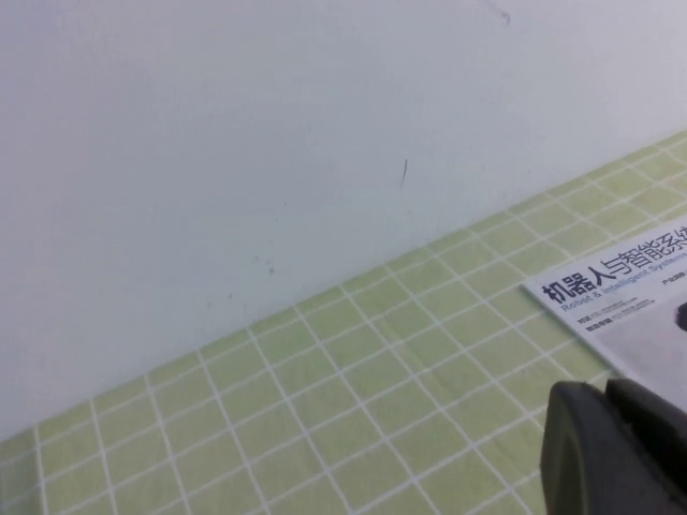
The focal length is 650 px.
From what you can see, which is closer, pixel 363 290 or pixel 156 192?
pixel 156 192

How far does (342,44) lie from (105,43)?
0.177 meters

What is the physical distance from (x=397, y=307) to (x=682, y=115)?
1.369 ft

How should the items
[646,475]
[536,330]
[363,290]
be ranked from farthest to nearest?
[363,290]
[536,330]
[646,475]

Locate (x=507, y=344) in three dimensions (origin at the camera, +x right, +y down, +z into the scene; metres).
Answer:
(0.138, 0.065, 0.535)

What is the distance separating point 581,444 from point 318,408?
442mm

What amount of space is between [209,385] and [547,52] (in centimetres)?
43.2

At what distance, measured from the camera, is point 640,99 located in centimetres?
69.4

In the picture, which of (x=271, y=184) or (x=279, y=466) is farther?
(x=271, y=184)

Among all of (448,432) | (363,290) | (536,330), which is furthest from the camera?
(363,290)

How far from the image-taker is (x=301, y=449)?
49.0cm

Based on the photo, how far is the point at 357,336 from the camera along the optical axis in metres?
0.577

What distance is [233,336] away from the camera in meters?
0.608

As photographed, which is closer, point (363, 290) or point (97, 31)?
point (97, 31)

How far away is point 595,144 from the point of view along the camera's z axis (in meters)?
0.701

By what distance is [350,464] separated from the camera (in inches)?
18.53

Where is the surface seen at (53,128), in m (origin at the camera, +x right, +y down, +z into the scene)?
(-0.196, -0.095, 0.447)

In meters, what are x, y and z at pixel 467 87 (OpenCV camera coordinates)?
(0.115, -0.161, 0.586)

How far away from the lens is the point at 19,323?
512 mm

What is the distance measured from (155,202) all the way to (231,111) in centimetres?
9.3

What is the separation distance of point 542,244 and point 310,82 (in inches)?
10.99

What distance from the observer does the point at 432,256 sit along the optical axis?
0.650m

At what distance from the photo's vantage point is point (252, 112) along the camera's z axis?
507 millimetres
